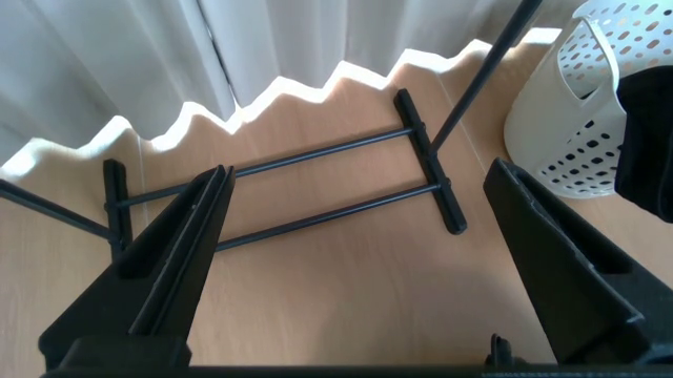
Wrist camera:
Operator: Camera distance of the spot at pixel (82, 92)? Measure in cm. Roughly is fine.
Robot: Roughly 72 centimeters.
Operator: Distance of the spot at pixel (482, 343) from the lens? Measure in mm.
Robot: Close to 720 millimeters.
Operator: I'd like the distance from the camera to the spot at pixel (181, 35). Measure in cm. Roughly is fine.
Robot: About 61 centimeters from the camera.
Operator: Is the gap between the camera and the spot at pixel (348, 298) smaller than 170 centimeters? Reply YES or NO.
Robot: YES
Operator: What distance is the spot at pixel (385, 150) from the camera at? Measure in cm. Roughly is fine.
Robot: Roughly 89 centimeters from the viewpoint.
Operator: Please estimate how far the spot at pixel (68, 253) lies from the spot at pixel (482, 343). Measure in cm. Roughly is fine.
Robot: Looks like 92 centimeters.
